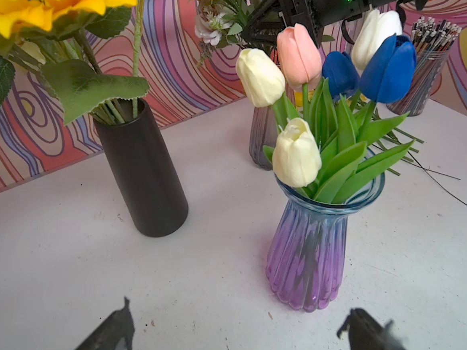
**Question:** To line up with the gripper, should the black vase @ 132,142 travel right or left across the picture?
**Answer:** right

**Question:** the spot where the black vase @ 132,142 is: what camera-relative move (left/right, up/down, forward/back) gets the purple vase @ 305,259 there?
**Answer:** left: 211 mm / up: 127 mm / forward: 43 mm

